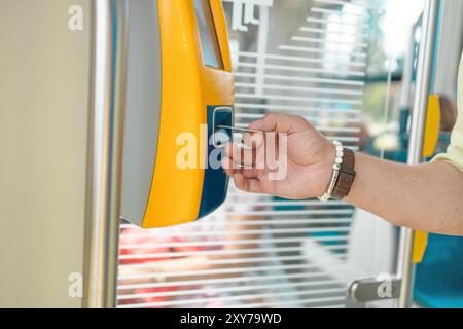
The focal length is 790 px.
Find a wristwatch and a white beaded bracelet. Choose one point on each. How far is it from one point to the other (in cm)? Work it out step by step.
Wristwatch: at (345, 176), depth ≈ 83.7 cm
White beaded bracelet: at (334, 172), depth ≈ 83.8 cm
Offset in the image plane ≈ 1.2 cm
Depth offset = 83.8 - 83.7 = 0.1 cm
Total distance = √(offset in the image plane² + depth offset²) = √(1.2² + 0.1²) = 1.2 cm
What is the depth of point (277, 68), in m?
1.091
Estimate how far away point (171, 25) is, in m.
0.722
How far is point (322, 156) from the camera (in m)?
0.842
